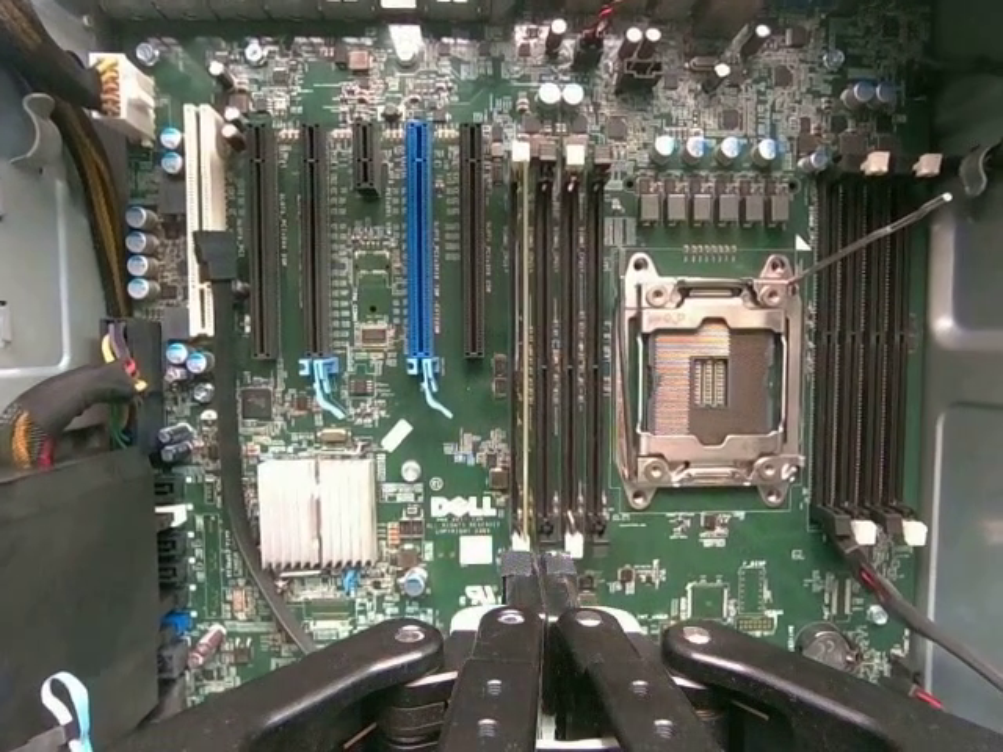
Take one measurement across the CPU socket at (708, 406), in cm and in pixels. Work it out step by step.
True span ≈ 8.4 cm
Edge pixels: (707, 277), (709, 485)
Span in pixels = √((709 − 707)² + (485 − 277)²) = 208 px
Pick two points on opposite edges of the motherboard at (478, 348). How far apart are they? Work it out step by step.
True span ≈ 30.5 cm
Edge pixels: (167, 358), (922, 334)
Span in pixels = √((922 − 167)² + (358 − 334)²) = 755 px
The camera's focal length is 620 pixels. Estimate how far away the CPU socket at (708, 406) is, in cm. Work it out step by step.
Distance from the camera = focal length × true span / span in pixels = 620 × 8.4 / 208 = 25.0 cm
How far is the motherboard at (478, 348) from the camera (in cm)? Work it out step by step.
Distance from the camera = focal length × true span / span in pixels = 620 × 30.5 / 755 = 25.0 cm
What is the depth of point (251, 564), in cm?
24.2
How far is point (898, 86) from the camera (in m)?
0.249
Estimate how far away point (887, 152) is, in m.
0.229
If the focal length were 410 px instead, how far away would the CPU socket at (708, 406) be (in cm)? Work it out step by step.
Distance from the camera = focal length × true span / span in pixels = 410 × 8.4 / 208 = 16.6 cm
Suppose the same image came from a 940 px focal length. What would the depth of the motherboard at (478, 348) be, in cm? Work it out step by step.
Distance from the camera = focal length × true span / span in pixels = 940 × 30.5 / 755 = 38.0 cm
